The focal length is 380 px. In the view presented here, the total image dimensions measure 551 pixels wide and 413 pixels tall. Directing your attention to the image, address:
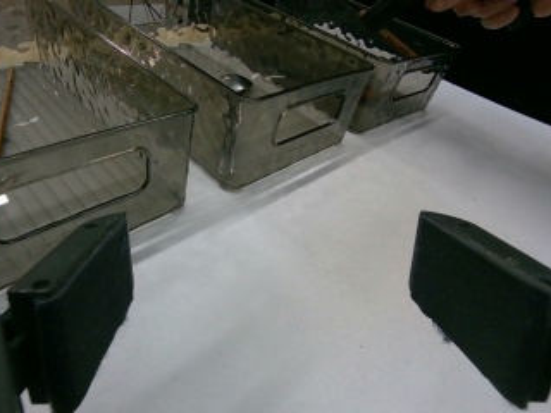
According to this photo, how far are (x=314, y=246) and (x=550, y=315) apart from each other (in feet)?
0.625

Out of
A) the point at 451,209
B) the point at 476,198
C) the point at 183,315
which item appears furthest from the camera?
the point at 476,198

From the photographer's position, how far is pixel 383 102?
382 millimetres

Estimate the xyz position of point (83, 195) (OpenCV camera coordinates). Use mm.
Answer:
(-128, -7, 239)

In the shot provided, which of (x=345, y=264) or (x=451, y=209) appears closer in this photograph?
(x=345, y=264)

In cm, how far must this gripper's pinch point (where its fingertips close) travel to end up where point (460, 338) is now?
5.4

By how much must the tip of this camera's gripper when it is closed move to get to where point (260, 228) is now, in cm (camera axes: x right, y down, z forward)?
(-1.0, 0.7, 14.5)

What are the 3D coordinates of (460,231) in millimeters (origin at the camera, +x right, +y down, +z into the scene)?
(42, 6, 89)

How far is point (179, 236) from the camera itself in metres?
0.236

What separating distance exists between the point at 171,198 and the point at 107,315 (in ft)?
0.542

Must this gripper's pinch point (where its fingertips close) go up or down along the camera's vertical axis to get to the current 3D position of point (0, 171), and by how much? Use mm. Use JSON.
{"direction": "up", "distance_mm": 22}

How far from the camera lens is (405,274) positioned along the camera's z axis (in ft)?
0.843

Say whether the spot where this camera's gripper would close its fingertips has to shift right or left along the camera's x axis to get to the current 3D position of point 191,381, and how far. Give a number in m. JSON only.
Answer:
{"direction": "left", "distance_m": 0.039}

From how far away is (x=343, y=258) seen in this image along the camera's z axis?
25.5cm

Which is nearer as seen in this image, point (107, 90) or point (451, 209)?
point (107, 90)

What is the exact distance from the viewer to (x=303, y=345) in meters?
0.200

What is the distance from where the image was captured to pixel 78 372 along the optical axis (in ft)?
0.216

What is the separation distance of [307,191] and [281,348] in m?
0.138

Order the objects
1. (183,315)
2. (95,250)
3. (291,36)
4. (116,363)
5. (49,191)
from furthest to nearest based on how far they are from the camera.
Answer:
1. (291,36)
2. (49,191)
3. (183,315)
4. (116,363)
5. (95,250)

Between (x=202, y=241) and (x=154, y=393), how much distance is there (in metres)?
0.097

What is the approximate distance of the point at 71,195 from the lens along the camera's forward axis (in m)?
0.236

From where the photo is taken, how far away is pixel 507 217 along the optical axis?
1.101 ft

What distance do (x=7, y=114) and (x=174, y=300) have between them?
22.4 cm

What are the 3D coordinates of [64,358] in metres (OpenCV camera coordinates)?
(-0.037, 0.027, 0.062)

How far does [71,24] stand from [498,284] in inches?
12.87

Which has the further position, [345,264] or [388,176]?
[388,176]

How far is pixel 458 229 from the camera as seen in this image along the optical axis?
8.9 cm
